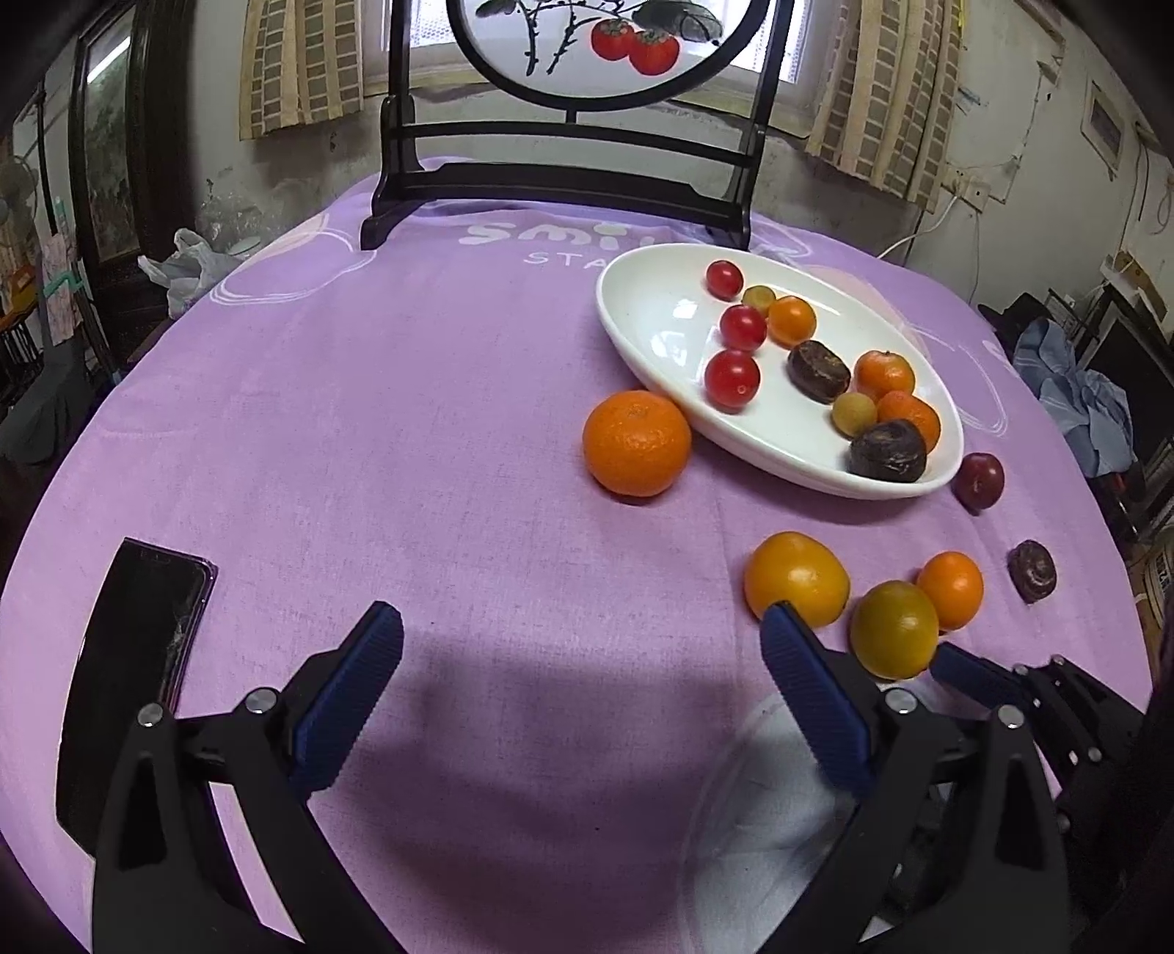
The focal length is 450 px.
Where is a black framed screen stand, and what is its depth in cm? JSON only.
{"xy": [566, 184], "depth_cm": 36.8}
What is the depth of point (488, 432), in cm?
20.7
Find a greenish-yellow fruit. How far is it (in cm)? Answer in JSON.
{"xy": [894, 630], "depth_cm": 13.1}
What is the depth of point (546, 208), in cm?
40.1
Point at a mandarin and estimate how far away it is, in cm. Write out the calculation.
Position in the image: (637, 442)
Endpoints: (584, 425), (687, 463)
Span in the image = √((687 - 584)² + (463 - 425)²) = 110 px
True span ≈ 4.5 cm
Depth = focal length · true span / span in the image = 450 · 4.5 / 110 = 18.4 cm
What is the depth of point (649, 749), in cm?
12.9
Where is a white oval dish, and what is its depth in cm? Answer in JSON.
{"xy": [661, 316], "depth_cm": 28.0}
